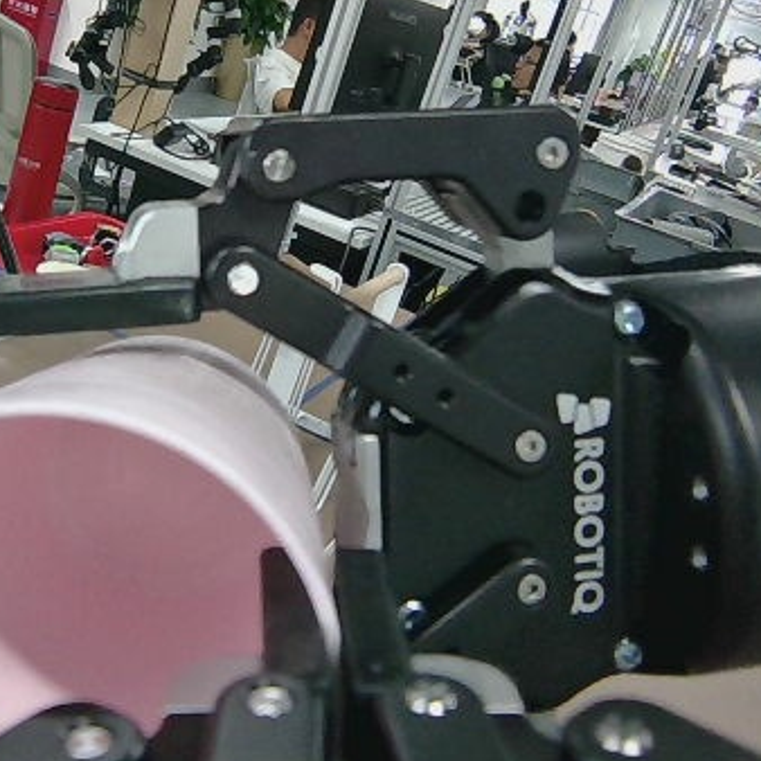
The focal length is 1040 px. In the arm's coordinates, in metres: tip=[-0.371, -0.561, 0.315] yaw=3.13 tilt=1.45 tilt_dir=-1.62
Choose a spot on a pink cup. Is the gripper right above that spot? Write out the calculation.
Pink cup: at (50, 545)
Going straight down, the gripper lands: below the image
Gap right in the image: about -0.047 m
Gap up in the image: about 0.038 m
Image right, in the arm's axes = (cos(yaw), sin(yaw)) = (cos(3.13), sin(3.13)) = (-1.000, 0.012)
Image up, in the arm's axes = (-sin(yaw), cos(yaw)) = (-0.012, -1.000)
Move = gap right * image right + gap up * image up = -0.047 * (-1.000, 0.012) + 0.038 * (-0.012, -1.000) = (0.047, -0.039) m
Target = tip + move = (-0.371, -0.561) + (0.047, -0.039) = (-0.324, -0.600) m
Length of the move = sqrt(0.047^2 + (-0.039)^2) = 0.061 m
Lined up (within 0.02 m)? 0.061 >= 0.02, so no
